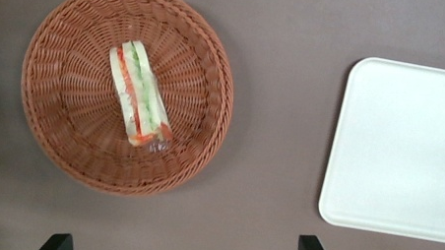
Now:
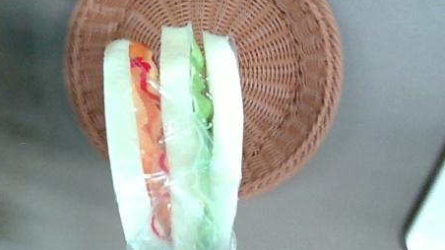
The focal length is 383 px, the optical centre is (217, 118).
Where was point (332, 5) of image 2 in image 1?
[223, 28]
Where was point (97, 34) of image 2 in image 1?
[46, 72]
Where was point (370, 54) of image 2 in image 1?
[259, 61]
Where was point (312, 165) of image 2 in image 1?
[232, 156]
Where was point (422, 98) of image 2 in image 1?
[306, 90]
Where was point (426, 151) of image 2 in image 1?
[318, 131]
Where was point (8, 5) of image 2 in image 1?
out of view
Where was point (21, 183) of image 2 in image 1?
out of view
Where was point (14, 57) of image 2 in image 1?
out of view
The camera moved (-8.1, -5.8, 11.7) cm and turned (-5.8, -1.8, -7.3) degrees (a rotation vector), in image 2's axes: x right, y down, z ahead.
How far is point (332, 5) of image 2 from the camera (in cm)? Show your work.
Same point in image 1: (223, 28)
Lens distortion: small
With the camera's turn undone = (223, 28) rotated by (5.8, 1.8, 7.3) degrees = (250, -12)
Parallax in x = 250 - 332 = -82 px
Pixels from centre = 250 - 217 = 33 px
Depth = (focal length · move right - pixels from centre · move ahead) / parallax = (383 · (-8.1) - 33 · 11.7) / (-82) = (-3102.3 - 386.1) / (-82) = -3488.4 / (-82) = 42.5 cm
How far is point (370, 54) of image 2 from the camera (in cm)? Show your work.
Same point in image 1: (259, 61)
Lens distortion: small
With the camera's turn undone = (259, 61) rotated by (5.8, 1.8, 7.3) degrees = (282, 27)
Parallax in x = 282 - 370 = -88 px
Pixels from centre = 282 - 217 = 65 px
Depth = (focal length · move right - pixels from centre · move ahead) / parallax = (383 · (-8.1) - 65 · 11.7) / (-88) = (-3102.3 - 760.5) / (-88) = -3862.8 / (-88) = 43.9 cm
